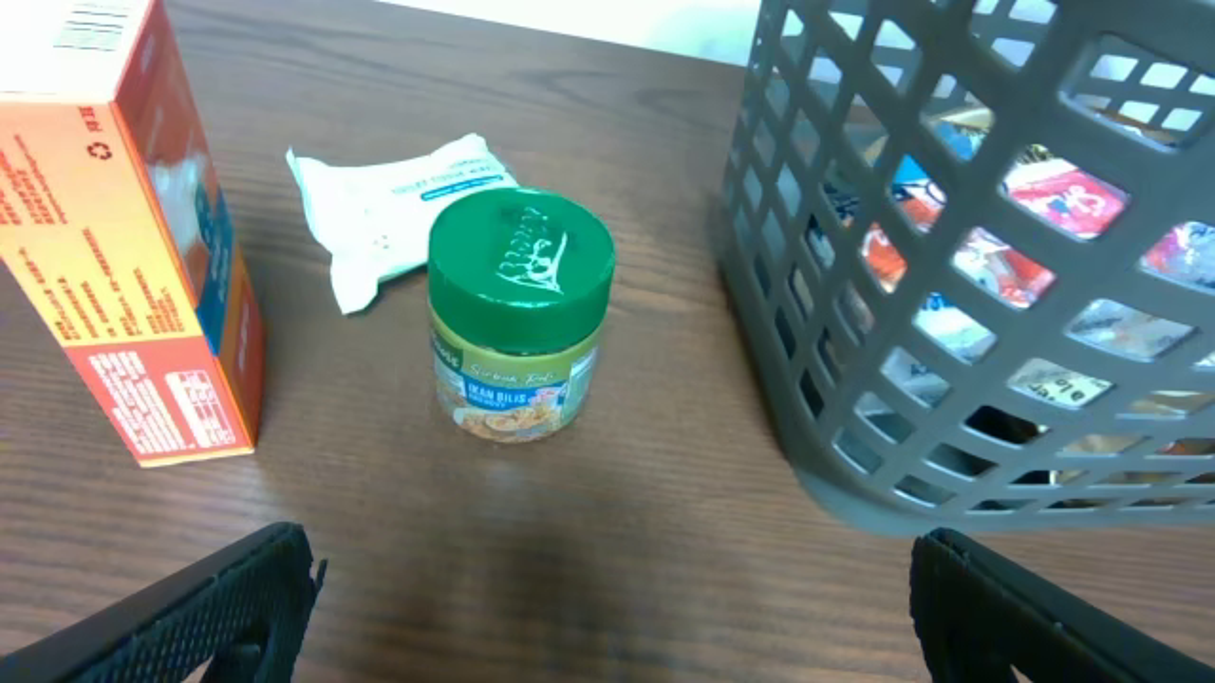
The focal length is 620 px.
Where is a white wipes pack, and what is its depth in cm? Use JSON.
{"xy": [373, 205], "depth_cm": 28.8}
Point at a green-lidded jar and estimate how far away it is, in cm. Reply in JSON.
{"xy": [521, 245], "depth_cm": 21.5}
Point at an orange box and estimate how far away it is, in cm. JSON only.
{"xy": [120, 253], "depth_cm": 16.1}
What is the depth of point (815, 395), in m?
0.252
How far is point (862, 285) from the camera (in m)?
0.194
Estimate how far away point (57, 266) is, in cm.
15.8
